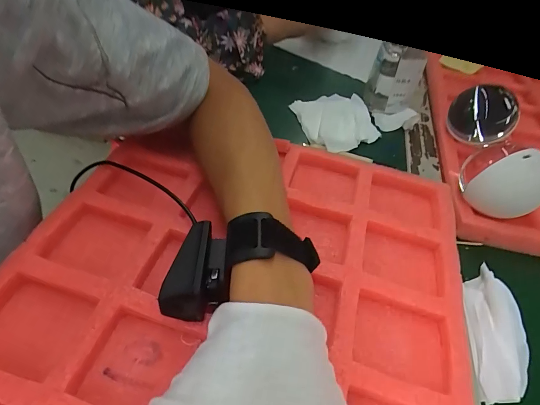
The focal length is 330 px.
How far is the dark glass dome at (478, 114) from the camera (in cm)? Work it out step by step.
Opposite edges: (447, 114), (520, 114)
Real size ~ 8.9 cm
Size in pixels = 520 - 447 = 73 px
Distance from the camera = focal length * real size / size in pixels = 330 * 8.9 / 73 = 40.2 cm
